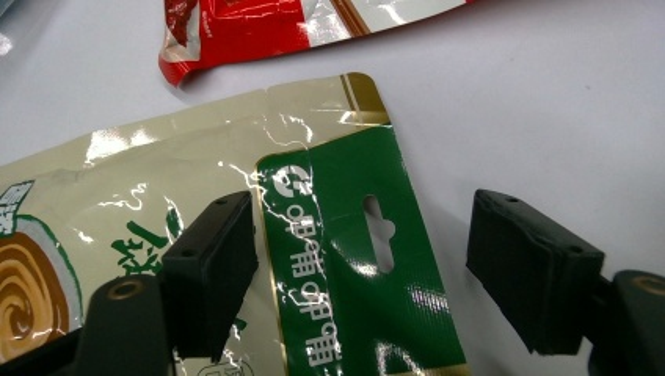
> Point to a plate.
There isn't a plate in this view.
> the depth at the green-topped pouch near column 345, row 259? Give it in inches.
The camera is separated from the green-topped pouch near column 345, row 259 by 3.9 in.
